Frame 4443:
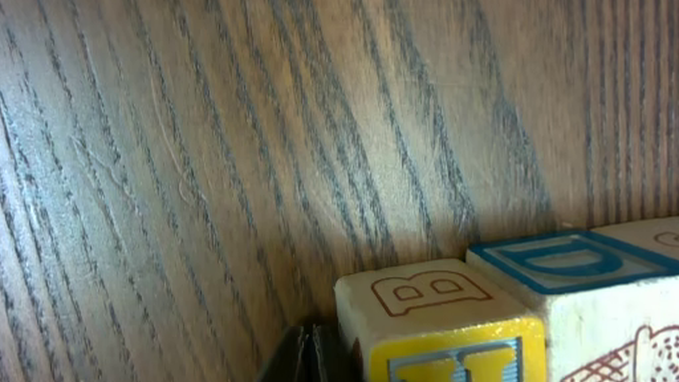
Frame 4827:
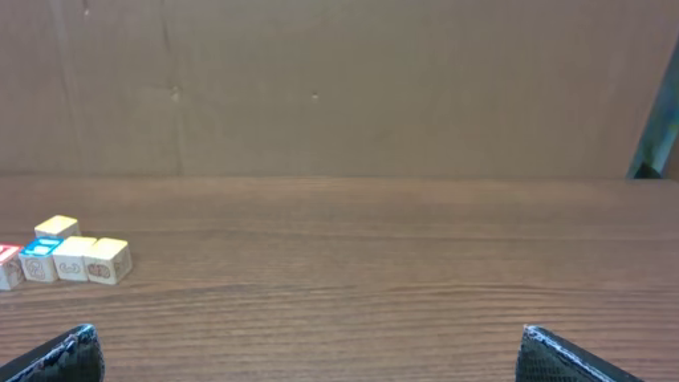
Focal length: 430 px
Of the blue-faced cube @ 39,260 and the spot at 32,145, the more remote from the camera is the spot at 32,145.
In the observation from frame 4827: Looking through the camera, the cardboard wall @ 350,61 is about 22.7 in away.
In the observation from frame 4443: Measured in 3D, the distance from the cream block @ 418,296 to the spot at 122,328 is 2.5 in.
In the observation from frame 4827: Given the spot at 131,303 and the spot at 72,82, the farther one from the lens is the spot at 72,82.
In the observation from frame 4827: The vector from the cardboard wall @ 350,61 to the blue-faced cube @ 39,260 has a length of 16.8 in.
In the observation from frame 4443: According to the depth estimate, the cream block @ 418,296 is 3.3 in from the camera.
